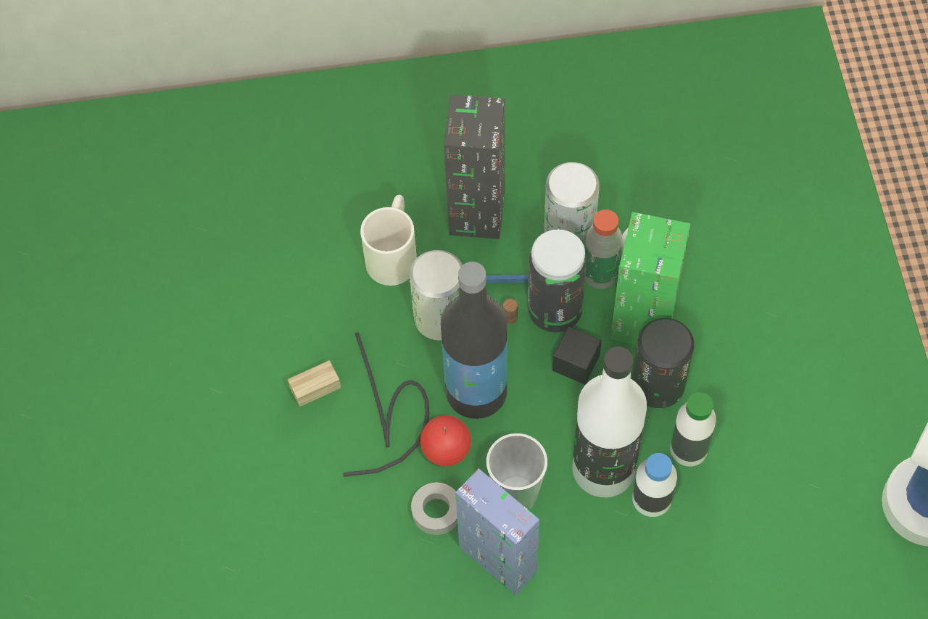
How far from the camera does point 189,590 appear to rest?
6.461ft

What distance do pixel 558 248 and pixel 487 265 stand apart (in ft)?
0.602

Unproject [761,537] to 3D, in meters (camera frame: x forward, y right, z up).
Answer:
(1.983, 0.351, -0.269)

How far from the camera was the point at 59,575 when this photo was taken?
198.1 centimetres

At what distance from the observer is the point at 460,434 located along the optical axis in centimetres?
199.7

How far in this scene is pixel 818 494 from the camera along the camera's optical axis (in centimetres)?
200.6

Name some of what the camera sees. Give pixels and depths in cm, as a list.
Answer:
- bottle (655, 485): 192.6 cm
- can (433, 289): 200.8 cm

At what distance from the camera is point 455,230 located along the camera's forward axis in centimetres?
216.8

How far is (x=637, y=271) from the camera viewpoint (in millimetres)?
1938

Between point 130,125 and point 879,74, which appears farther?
point 879,74

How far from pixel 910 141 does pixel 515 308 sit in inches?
54.74

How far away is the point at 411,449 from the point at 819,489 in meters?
0.492

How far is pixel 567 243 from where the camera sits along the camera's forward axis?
2000mm

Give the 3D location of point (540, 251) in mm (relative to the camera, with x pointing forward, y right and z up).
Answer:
(1996, 91, 69)

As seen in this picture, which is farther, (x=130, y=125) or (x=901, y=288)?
(x=130, y=125)

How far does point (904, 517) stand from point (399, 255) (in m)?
0.681

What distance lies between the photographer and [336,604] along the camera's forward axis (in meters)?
1.957

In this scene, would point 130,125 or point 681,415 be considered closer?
point 681,415
